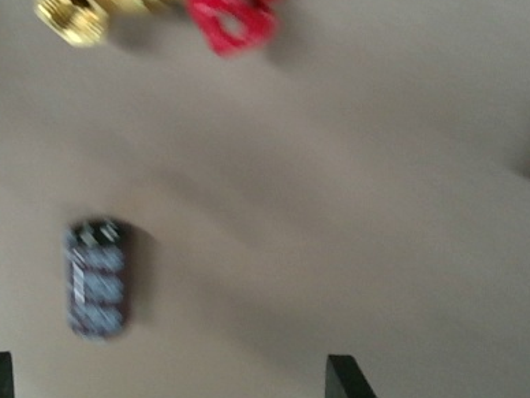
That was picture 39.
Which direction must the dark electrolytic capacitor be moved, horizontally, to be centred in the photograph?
right
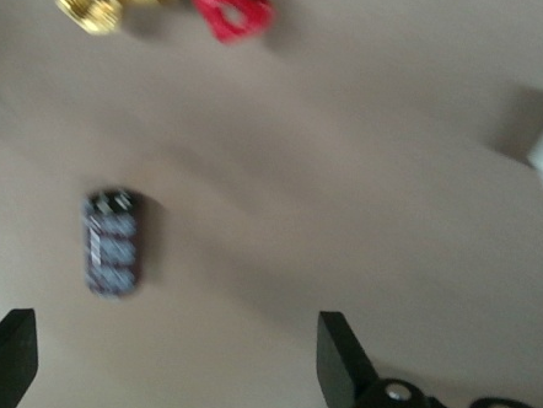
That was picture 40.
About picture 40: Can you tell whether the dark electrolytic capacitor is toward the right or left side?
left
